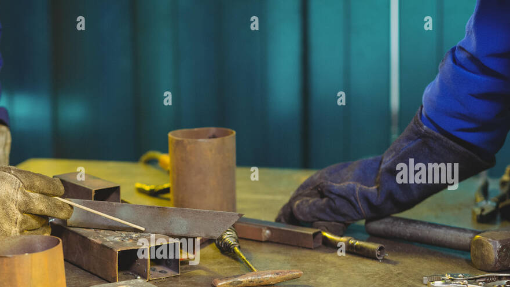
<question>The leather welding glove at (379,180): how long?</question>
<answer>About 1.1 feet.</answer>
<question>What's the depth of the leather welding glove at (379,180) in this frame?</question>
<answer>About 5.7 feet.</answer>
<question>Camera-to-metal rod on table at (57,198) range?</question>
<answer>About 5.1 feet.</answer>
